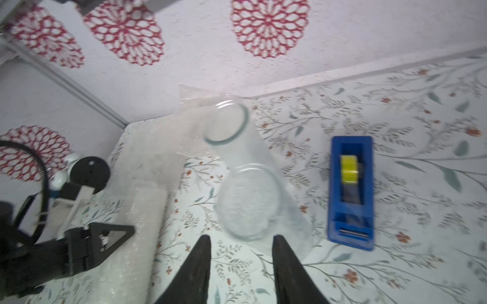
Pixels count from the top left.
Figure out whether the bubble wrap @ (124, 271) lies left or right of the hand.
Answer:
Left
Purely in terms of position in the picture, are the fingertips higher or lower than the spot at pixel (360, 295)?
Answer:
Higher
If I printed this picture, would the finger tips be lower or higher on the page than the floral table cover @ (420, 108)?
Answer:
Lower
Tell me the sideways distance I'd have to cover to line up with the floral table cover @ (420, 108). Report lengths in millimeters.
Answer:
Right 336mm
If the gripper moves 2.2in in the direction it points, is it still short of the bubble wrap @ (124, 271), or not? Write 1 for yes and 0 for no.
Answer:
1
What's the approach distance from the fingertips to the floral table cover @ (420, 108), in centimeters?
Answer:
26.0cm
